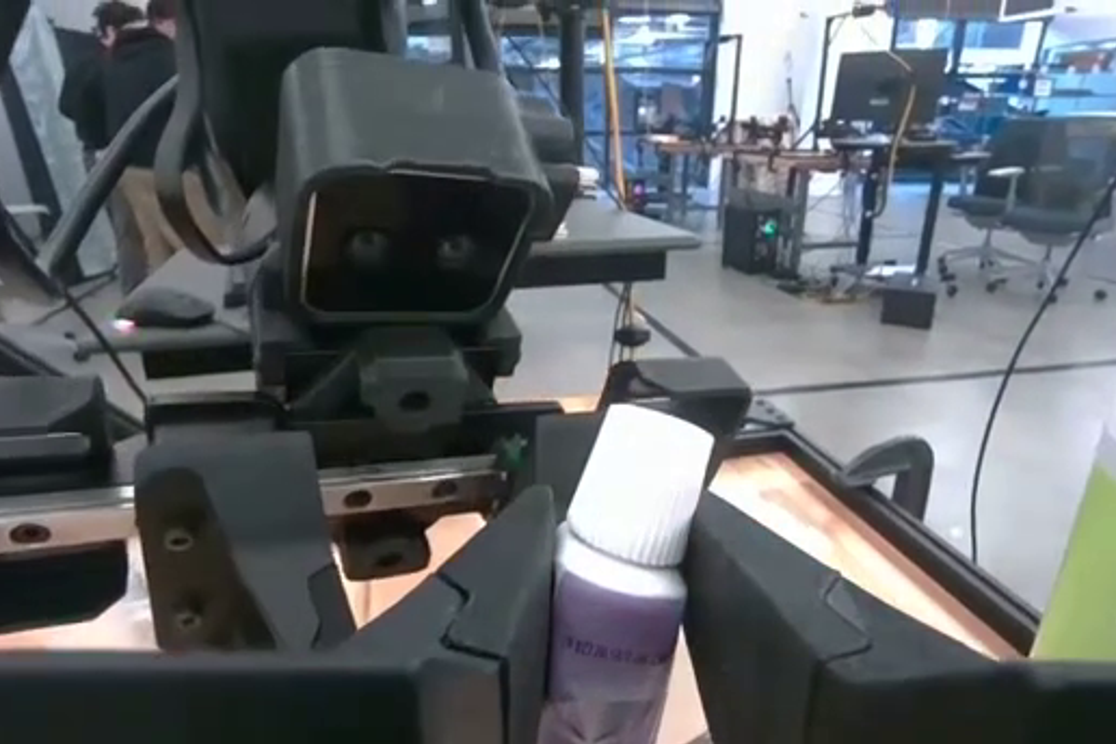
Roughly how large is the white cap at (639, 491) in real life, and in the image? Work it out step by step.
Actual size ≈ 2.0 cm
Edge pixels: (618, 556), (665, 414)
Size in the image = √((665 - 618)² + (556 - 414)²) = 150 px
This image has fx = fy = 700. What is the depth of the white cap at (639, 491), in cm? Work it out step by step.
Depth = focal length × actual size / size in the image = 700 × 2.0 / 150 = 9.3 cm
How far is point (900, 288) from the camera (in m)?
4.035
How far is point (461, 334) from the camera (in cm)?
16.8
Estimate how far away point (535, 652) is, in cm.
8.2
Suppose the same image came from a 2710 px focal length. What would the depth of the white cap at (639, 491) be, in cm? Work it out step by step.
Depth = focal length × actual size / size in the image = 2710 × 2.0 / 150 = 36.1 cm
